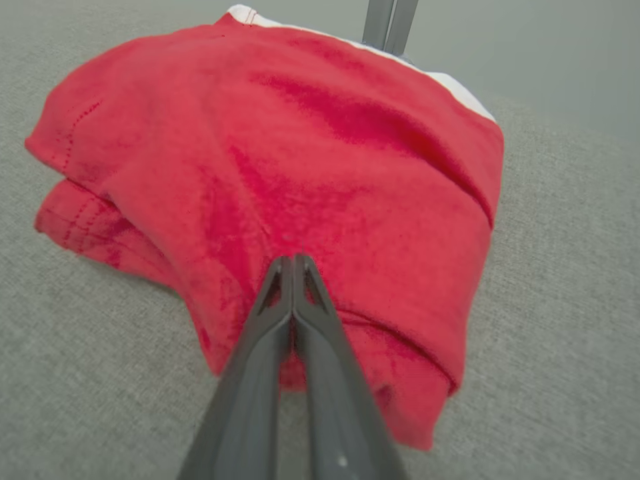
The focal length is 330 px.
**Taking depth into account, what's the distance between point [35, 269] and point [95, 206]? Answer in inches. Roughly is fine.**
2 inches

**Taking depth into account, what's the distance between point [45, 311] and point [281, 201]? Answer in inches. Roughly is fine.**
4 inches

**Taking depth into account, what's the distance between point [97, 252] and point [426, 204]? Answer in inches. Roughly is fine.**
5 inches

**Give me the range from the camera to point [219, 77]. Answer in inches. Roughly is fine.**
5 inches

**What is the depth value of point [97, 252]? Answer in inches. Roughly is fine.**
4 inches

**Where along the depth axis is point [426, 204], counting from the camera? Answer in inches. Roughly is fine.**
5 inches

